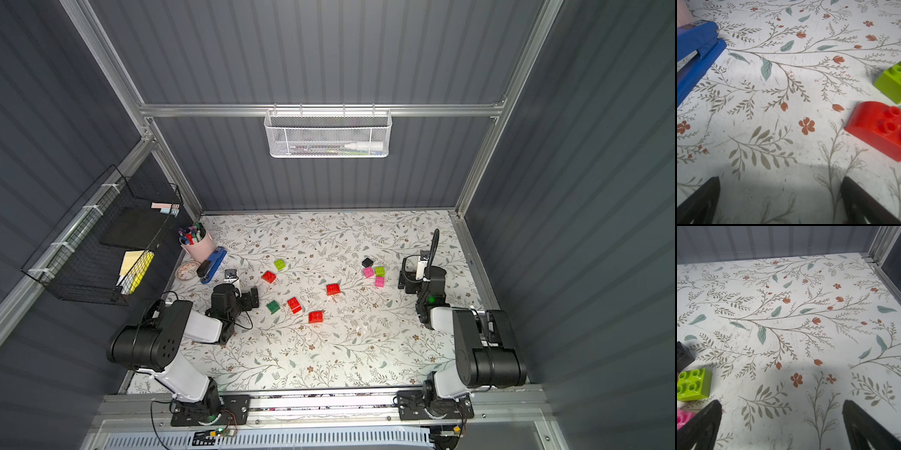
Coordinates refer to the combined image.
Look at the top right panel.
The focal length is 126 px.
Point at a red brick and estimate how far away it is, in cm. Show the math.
Location: (887, 131)
Edges: (878, 150), (898, 107)
Size in the image = √((898 - 878)² + (150 - 107)²) = 47 px
True size ≈ 3.9 cm
Distance from the camera = focal length × true size / size in the image = 126 × 3.9 / 47 = 10.5 cm
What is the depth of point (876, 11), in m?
0.23
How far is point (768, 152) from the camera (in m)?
0.12
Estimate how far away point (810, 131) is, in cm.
12.4
